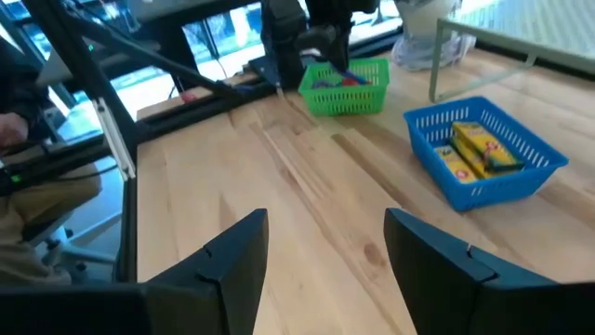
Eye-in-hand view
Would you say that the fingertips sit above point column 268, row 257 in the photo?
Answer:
Yes.
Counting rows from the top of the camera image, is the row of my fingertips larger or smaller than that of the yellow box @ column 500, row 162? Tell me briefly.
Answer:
The row number is larger for the fingertips.
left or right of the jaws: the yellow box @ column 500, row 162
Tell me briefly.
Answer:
Right, I think.
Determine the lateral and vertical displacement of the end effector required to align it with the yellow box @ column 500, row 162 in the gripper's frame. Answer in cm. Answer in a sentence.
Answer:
Move 21.4 centimetres to the right and 6.0 centimetres down.
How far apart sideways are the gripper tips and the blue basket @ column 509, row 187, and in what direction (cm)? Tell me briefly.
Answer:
20.4 centimetres to the right, approximately.
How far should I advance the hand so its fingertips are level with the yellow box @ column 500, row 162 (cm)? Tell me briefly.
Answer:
About 22.6 centimetres, forward only.
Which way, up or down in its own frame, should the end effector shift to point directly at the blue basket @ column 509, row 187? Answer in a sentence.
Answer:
Shift down.
